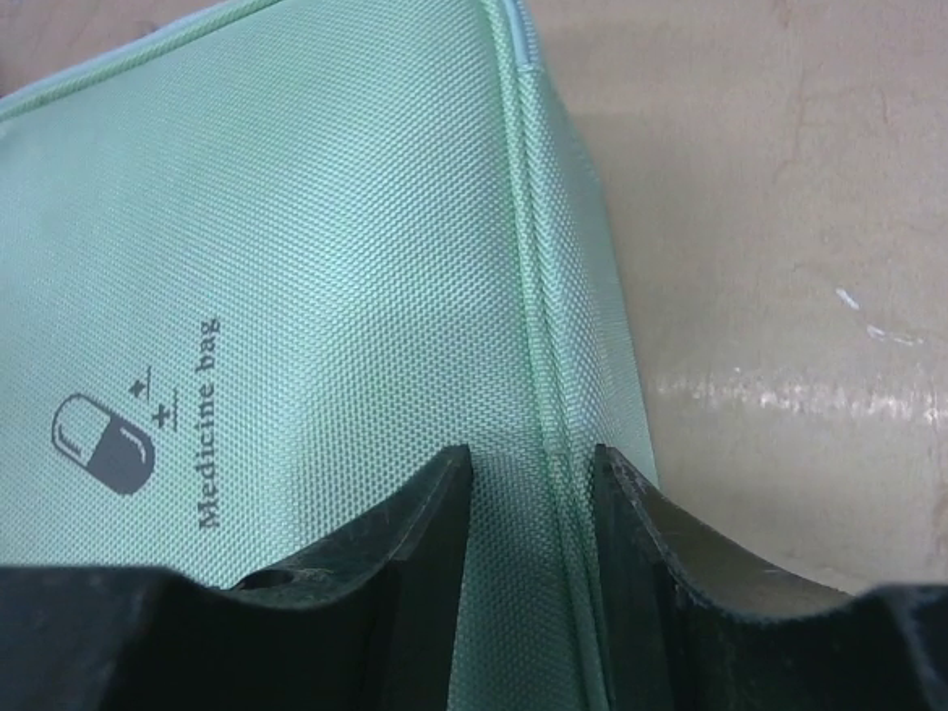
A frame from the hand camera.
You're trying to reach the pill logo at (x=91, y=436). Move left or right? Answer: Left
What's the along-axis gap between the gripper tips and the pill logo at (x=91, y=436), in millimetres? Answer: 26 mm
